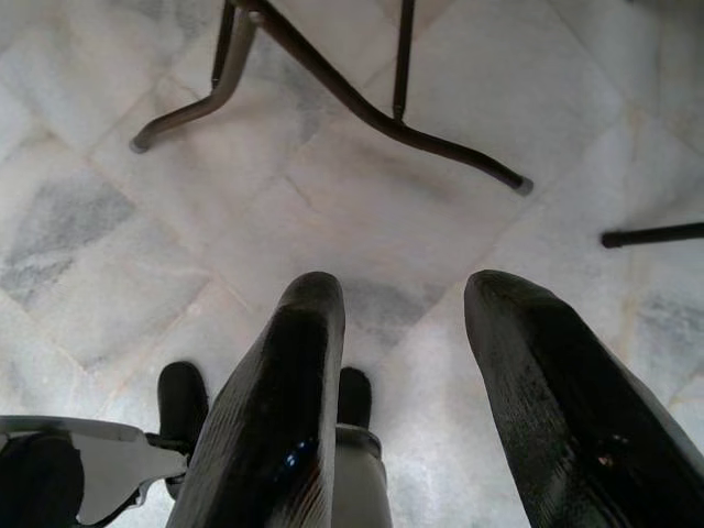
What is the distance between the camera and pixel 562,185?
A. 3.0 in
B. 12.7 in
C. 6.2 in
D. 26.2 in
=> D
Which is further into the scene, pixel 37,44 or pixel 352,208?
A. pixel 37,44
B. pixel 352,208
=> A
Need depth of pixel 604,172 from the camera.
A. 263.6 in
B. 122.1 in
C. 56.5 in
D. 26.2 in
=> D
